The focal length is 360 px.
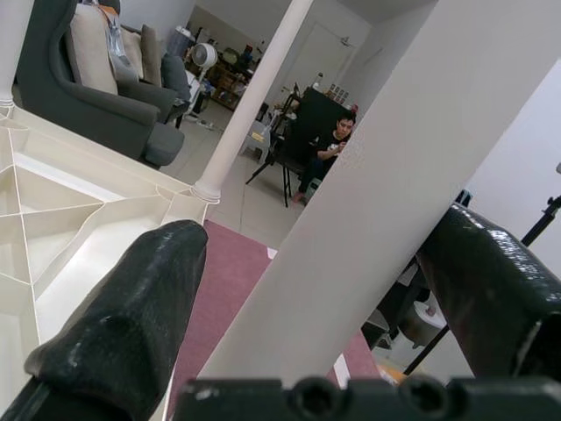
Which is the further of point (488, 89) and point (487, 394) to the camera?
point (488, 89)

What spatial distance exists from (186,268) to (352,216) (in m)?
0.041

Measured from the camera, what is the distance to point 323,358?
0.301 feet

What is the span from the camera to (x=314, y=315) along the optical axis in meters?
0.087

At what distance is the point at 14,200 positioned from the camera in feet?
1.266

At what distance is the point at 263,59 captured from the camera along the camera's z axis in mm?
546

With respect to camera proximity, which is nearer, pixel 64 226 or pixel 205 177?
pixel 64 226

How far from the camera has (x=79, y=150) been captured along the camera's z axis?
1.668ft

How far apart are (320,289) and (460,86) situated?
0.055 m

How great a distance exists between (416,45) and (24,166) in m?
0.544

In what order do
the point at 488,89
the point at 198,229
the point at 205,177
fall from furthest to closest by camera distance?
the point at 205,177, the point at 198,229, the point at 488,89

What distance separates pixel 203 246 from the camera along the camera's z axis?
100 millimetres

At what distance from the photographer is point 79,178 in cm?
51.3

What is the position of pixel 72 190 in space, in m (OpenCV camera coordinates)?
(-0.250, -0.019, 0.423)

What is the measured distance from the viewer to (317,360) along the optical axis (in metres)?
0.091

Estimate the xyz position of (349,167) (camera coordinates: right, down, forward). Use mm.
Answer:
(16, -9, 83)

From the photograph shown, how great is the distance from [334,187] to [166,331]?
1.90 inches
